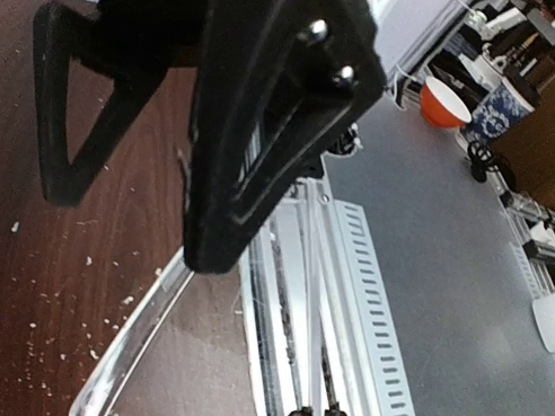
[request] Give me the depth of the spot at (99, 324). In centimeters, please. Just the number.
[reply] 22.9
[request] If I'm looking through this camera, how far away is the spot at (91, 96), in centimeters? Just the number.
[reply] 34.2
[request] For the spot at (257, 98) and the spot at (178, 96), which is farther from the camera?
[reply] spot at (178, 96)
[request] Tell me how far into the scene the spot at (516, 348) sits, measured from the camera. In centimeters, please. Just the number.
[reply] 40.2
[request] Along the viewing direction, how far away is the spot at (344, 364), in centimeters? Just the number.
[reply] 29.0
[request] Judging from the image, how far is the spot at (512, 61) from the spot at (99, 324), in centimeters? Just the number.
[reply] 125.5
